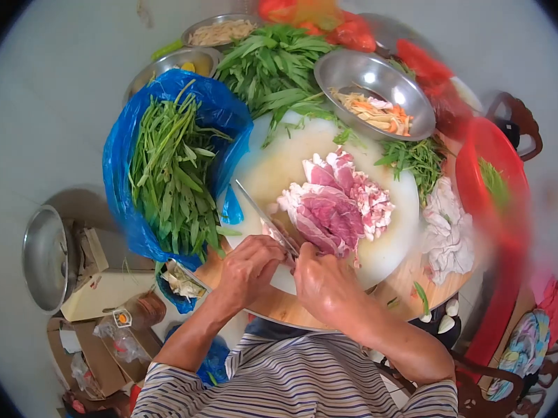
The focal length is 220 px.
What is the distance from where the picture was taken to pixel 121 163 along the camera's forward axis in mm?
318

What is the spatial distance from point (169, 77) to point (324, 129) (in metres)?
0.338

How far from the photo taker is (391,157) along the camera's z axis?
0.407m

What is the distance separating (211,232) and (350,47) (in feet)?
2.383

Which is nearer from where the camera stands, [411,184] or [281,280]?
[281,280]

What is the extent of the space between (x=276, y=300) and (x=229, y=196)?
21.6 centimetres

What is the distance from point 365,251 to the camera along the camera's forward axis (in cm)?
37.3

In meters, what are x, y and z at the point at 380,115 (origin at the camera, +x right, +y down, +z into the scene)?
(0.231, -0.217, 0.422)

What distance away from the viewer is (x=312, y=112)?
0.453 metres

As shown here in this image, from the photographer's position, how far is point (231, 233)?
37.8 centimetres

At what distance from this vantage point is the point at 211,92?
0.342m

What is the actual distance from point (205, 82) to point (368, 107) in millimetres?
365

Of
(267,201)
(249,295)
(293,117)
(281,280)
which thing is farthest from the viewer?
(293,117)

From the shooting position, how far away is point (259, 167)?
0.421m

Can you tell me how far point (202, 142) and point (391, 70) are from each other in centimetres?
49.5

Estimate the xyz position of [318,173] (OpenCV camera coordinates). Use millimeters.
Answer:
(71, -64, 382)

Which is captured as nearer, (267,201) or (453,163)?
(267,201)

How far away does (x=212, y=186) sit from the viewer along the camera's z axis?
1.343 feet

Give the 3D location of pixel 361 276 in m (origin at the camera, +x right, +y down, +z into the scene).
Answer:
(0.151, 0.123, 0.359)

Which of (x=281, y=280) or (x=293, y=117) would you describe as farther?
(x=293, y=117)

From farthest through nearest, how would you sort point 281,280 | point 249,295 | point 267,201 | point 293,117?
point 293,117, point 267,201, point 281,280, point 249,295

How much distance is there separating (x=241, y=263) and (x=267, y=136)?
0.265m

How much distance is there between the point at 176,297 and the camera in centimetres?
82.1
